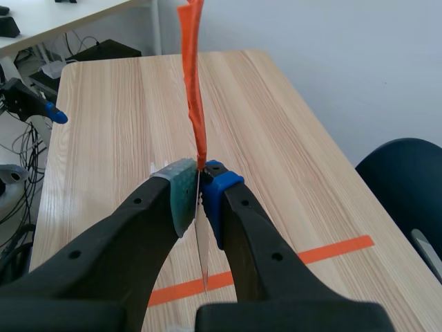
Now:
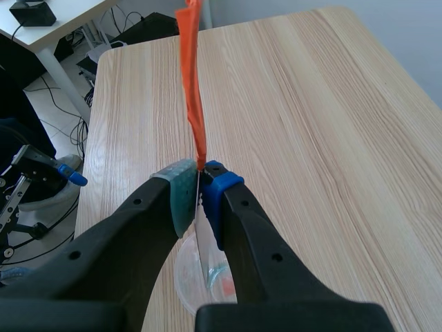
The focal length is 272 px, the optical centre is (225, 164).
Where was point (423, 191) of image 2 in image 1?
[304, 170]
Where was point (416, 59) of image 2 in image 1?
[317, 94]
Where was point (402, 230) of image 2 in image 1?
[289, 193]
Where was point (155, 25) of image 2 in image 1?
[109, 50]
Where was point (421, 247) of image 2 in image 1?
[300, 202]
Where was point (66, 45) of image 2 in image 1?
hidden
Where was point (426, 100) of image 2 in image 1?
[311, 116]
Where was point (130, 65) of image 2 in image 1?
[92, 76]
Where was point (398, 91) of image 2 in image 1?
[294, 109]
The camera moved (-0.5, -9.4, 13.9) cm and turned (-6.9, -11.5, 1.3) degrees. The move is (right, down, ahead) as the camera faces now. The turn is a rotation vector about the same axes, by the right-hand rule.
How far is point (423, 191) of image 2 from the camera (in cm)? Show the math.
In image 1: (304, 170)
Lens distortion: small
Without the rotation = (304, 170) rotated by (6.9, 11.5, -1.3) degrees = (368, 134)
Disparity in y = 134 − 191 = -57 px
Pixels from centre = 134 − 164 = -30 px
Depth = (focal length × move down − pixels from centre × move ahead) ÷ disparity = (272 × (-9.4) − (-30) × 13.9) ÷ (-57) = (-2556.8 − (-417)) ÷ (-57) = -2139.8 ÷ (-57) = 37.5 cm
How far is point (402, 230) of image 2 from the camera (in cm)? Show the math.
In image 1: (289, 193)
Lens distortion: small
Without the rotation = (289, 193) rotated by (6.9, 11.5, -1.3) degrees = (350, 159)
Disparity in y = 159 − 230 = -71 px
Pixels from centre = 159 − 164 = -5 px
Depth = (focal length × move down − pixels from centre × move ahead) ÷ disparity = (272 × (-9.4) − (-5) × 13.9) ÷ (-71) = (-2556.8 − (-69.5)) ÷ (-71) = -2487.3 ÷ (-71) = 35.0 cm
